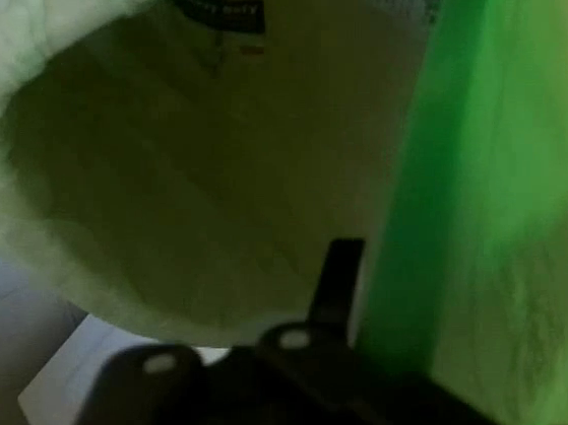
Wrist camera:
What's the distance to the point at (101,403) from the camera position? 10.6 centimeters from the camera.
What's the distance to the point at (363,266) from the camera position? 14.6 centimeters from the camera.
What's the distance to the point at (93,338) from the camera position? 56.8 centimeters from the camera.
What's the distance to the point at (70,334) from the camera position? 60.3 centimeters from the camera.
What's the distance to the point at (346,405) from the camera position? 9.4 centimeters from the camera.
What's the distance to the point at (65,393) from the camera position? 57.0 centimeters from the camera.
